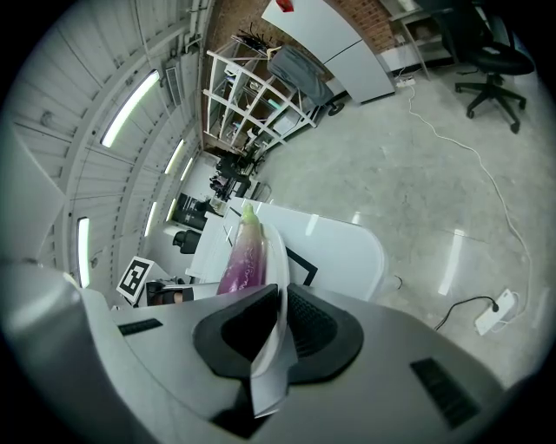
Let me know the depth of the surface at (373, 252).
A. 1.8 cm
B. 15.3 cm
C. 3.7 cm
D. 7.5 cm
D
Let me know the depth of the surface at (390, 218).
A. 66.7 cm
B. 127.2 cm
A
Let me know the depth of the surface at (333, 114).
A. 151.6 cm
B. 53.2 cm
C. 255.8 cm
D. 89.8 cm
A
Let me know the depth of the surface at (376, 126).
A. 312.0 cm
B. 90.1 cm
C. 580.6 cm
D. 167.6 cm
B
